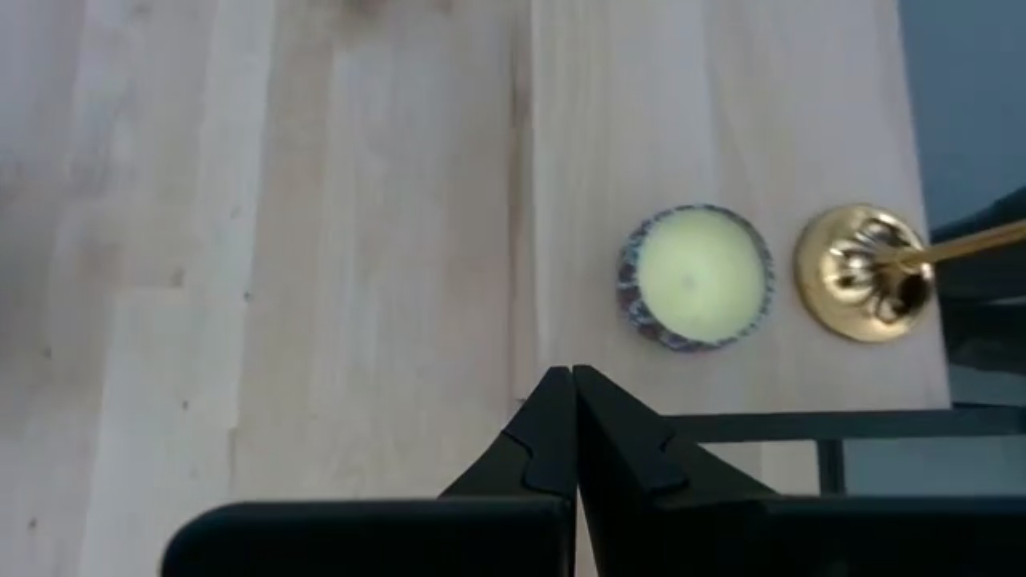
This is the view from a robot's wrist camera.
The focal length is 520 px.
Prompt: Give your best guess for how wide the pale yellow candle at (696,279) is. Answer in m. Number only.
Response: 0.063

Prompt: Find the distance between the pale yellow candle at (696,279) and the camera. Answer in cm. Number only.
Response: 21.0

